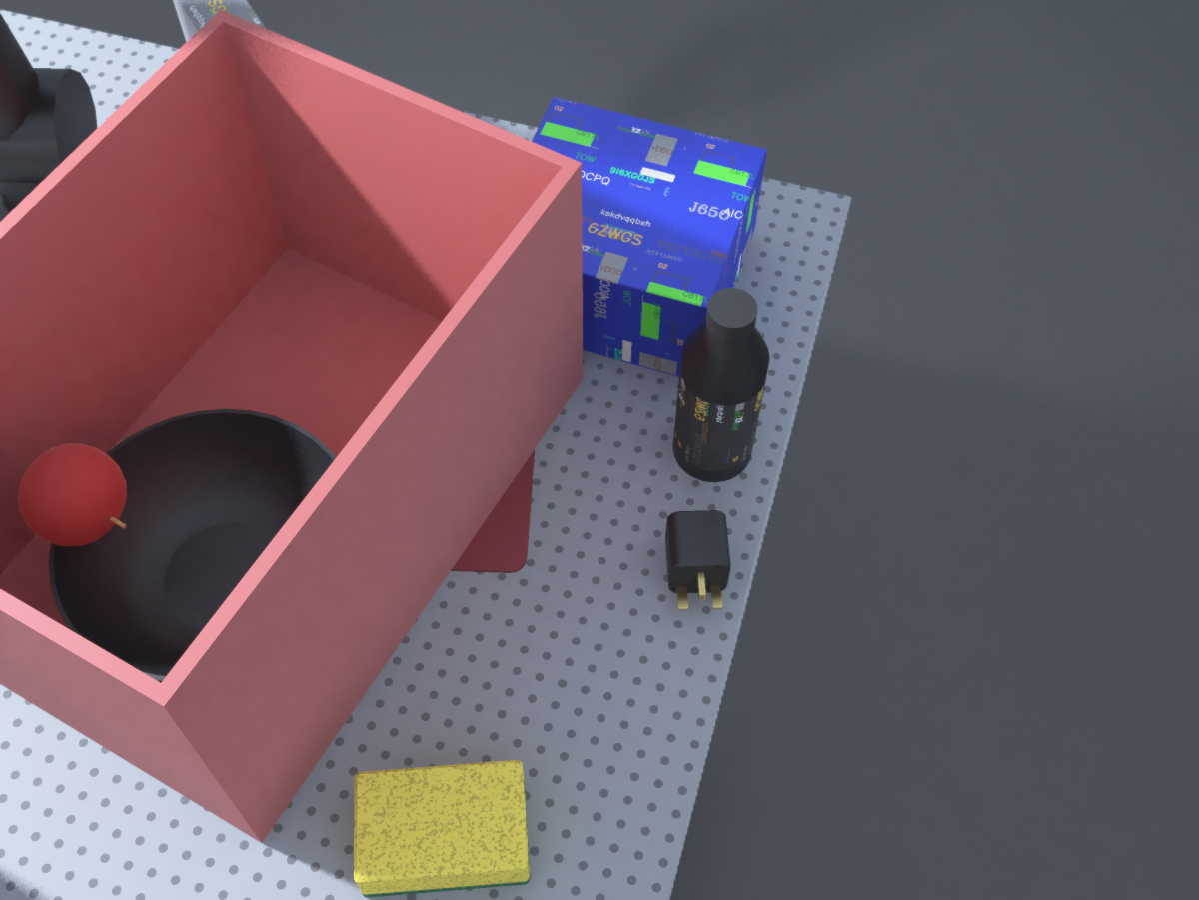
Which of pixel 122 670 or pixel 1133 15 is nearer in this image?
pixel 122 670

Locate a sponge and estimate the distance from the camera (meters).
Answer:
(440, 828), 0.783 meters

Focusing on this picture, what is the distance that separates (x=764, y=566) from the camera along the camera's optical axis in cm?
166.4

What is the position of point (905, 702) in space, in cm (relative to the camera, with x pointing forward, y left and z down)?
(157.5, -34.9, 28.7)

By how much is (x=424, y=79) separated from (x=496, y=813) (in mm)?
1525

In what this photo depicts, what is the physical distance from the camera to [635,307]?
0.936 m

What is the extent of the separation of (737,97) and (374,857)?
60.68 inches

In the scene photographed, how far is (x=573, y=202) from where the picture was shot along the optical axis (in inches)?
32.08

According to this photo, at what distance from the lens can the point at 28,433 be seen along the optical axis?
0.862m

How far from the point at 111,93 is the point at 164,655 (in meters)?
0.523

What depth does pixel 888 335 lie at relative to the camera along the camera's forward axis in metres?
1.846

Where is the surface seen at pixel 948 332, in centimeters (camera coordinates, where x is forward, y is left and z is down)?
(184.9, -46.7, -15.7)

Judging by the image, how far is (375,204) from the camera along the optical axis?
932mm

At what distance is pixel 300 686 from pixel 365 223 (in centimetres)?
34.8

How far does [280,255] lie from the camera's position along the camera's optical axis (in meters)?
1.038

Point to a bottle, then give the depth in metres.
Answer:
(720, 389), 0.851 metres

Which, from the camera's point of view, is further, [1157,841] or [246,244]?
[1157,841]

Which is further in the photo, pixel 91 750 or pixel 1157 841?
pixel 1157 841

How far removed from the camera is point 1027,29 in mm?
2156
